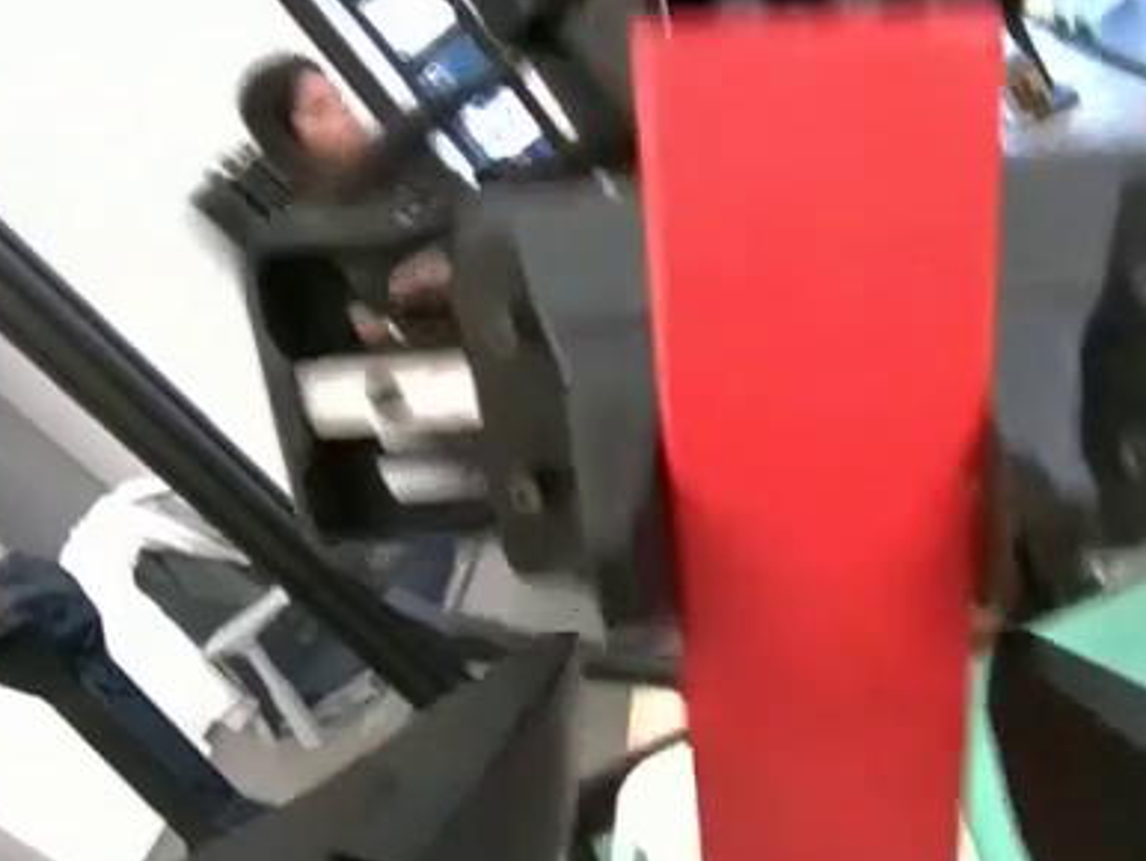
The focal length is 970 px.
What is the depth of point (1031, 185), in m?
0.124
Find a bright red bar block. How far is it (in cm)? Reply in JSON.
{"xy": [817, 114], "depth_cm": 8.2}
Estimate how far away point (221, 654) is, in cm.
222.0
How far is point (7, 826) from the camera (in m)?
3.267
